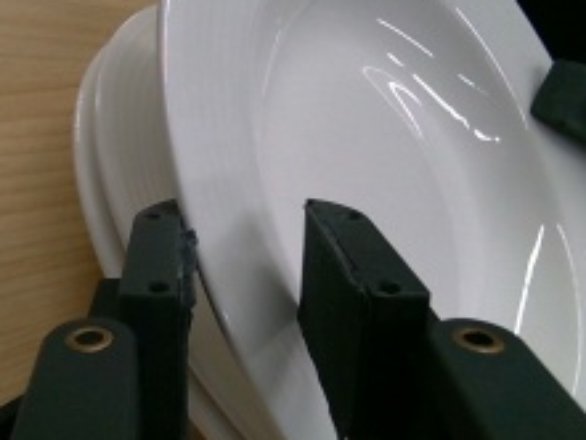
further back: the top plate at [377, 99] or the surface at [279, 186]: the top plate at [377, 99]
the surface at [295, 300] depth value: 10.9 centimetres
camera-to-surface at [33, 316] distance: 14.1 centimetres
the surface at [125, 78] depth from viewpoint: 14.8 centimetres
dist the surface at [258, 412] to the top plate at [377, 99]: 14.0 centimetres
the surface at [388, 96] compared to the surface at [202, 75], nearer: the surface at [202, 75]
the surface at [258, 412] z distance from camera: 10.2 centimetres
line length the surface at [279, 186] to the surface at [202, 75]: 6.4 centimetres
